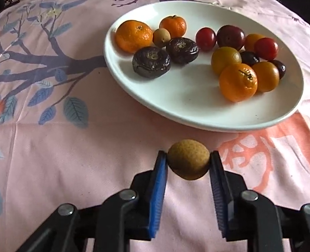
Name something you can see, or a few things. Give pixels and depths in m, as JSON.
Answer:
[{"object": "white plate", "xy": [187, 105], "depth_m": 0.206}, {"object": "small tan longan", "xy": [188, 163], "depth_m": 0.115}]

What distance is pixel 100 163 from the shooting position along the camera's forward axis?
6.85 inches

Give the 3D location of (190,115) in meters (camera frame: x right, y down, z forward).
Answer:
(0.035, -0.010, 0.198)

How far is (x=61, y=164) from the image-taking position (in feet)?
0.56

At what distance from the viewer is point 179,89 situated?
0.717 ft

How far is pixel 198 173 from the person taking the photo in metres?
0.12

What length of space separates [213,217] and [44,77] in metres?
0.24

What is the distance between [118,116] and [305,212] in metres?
0.18

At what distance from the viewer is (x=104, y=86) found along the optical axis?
0.22 m

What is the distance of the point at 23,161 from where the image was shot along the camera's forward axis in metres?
0.17

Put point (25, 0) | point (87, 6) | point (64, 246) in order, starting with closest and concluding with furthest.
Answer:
point (64, 246) < point (87, 6) < point (25, 0)

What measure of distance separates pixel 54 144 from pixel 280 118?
213 millimetres

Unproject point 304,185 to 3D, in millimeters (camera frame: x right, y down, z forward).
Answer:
(146, 66, 162)

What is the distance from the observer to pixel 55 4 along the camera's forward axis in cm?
34.5

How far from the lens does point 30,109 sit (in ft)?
0.66

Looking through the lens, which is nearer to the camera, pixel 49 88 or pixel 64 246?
pixel 64 246

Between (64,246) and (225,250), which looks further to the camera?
(225,250)

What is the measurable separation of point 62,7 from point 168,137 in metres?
0.34
